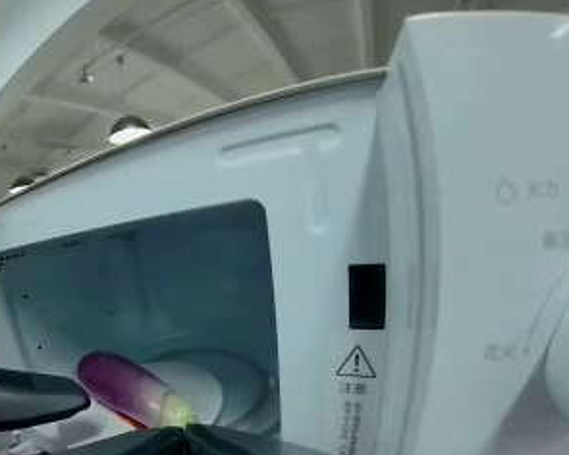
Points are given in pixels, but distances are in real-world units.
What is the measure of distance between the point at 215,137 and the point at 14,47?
230.4 cm

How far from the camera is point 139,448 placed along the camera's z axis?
6.6 centimetres

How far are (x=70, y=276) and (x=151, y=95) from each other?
16.515 feet

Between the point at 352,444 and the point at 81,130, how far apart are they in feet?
18.932

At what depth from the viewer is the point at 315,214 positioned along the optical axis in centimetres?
10.0

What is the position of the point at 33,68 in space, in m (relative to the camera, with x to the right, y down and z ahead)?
(-1.427, -1.086, 1.295)

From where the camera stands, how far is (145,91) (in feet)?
13.849

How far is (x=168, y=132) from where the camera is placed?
10.7 cm

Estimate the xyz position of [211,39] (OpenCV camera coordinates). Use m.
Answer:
(-0.836, -2.600, 3.688)

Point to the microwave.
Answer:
(539, 259)

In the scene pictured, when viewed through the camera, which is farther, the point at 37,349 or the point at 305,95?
the point at 37,349

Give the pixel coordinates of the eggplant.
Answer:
(130, 380)

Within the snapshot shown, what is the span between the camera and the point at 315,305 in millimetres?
102

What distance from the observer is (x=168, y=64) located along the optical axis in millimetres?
3841

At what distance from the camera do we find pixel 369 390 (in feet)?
0.322

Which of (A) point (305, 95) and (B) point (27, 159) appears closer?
(A) point (305, 95)

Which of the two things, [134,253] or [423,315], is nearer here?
[423,315]

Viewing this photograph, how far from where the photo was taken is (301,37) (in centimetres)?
413.1

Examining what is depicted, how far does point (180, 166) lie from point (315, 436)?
0.399 ft
